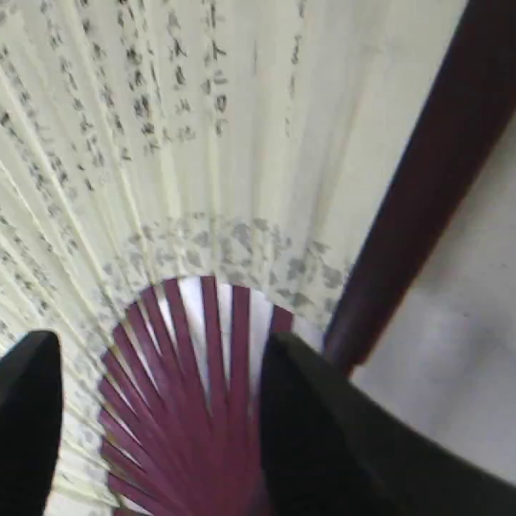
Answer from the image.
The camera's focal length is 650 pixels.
For a student exercise: find the displacement, in the gripper frame, from the fingertips to the fan. Measure in millimeters. Reply in plain English.
Expressed in the hand's own frame, the displacement to the fan is 6 millimetres right, 10 millimetres up and 132 millimetres forward.
